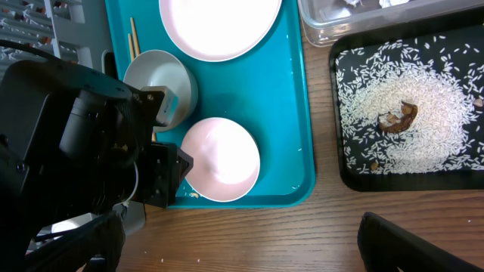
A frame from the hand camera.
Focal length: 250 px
**How much lateral travel brings the tool tip in line with the pink bowl at pixel column 219, row 144?**
33 mm to the left

**How much lateral travel brings the tool tip in line with the black tray at pixel column 463, row 180?**
264 mm to the right

**How far is the black tray at pixel column 463, row 180 in front of your fingers, counting only the gripper's forward direction?**
~170 mm

**What is the depth gap between the gripper fingertips and the pink bowl at pixel column 219, row 144, along the approach direction only?**
~269 mm

